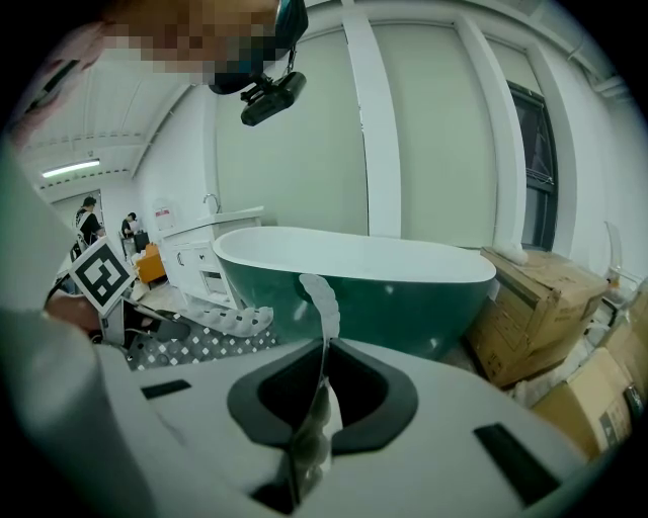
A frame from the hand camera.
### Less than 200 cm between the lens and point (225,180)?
Yes.

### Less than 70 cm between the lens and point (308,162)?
No.

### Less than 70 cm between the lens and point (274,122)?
No.

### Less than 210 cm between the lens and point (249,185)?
Yes.

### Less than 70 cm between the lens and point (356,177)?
No.

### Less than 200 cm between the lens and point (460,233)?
Yes.

